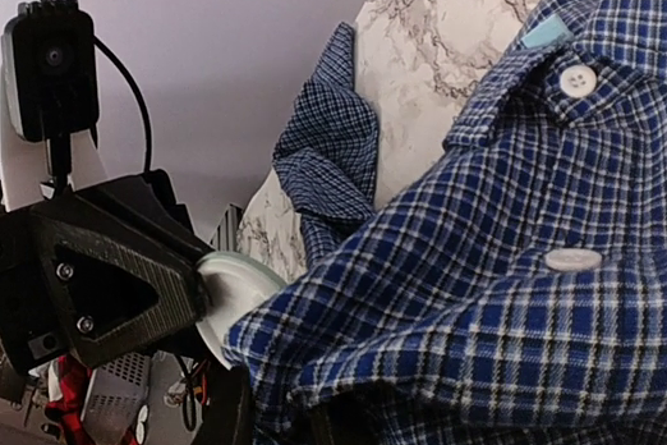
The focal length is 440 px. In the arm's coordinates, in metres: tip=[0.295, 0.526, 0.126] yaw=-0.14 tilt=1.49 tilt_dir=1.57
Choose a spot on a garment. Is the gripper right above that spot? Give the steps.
Garment: pixel (483, 357)
Spot straight below the gripper: (538, 414)
Gap right in the image ~ 0.043 m, ignoring height (the point only appears left of the landing spot because of the viewpoint)
Gap up in the image ~ -0.012 m, ignoring height (the point only appears above the landing spot because of the viewpoint)
Image right, in the arm's axes = (cos(yaw), sin(yaw)) = (cos(-0.14), sin(-0.14)) = (0.990, -0.140)
Image up, in the arm's axes = (-sin(yaw), cos(yaw)) = (0.140, 0.990)
Move = gap right * image right + gap up * image up = 0.043 * (0.990, -0.140) + (-0.012) * (0.140, 0.990) = (0.041, -0.018) m
Target = tip + move = (0.295, 0.526) + (0.041, -0.018) = (0.336, 0.508) m
Distance to move = sqrt(0.041**2 + (-0.018)**2) = 0.045 m
Lined up (within 0.02 m)? 0.045 >= 0.02, so no
